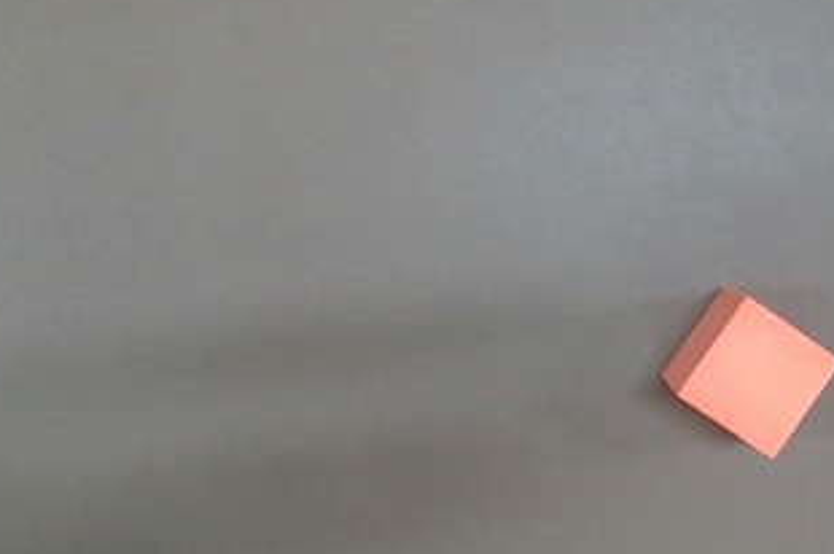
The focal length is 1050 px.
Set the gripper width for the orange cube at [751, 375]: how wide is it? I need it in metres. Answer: ~0.073 metres
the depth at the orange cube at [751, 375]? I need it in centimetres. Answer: ~52.3 centimetres
